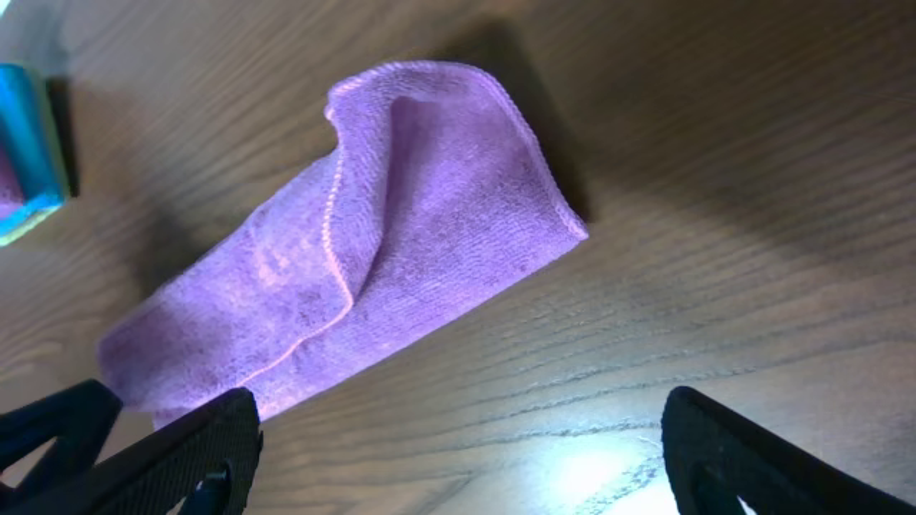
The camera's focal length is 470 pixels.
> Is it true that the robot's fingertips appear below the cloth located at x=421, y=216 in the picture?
Yep.
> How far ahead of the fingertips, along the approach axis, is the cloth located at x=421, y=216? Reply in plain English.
About 4.8 inches.
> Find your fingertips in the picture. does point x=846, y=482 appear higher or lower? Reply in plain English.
In the picture, point x=846, y=482 appears lower than the fingertips.
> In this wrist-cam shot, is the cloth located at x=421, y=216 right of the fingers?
Nope.
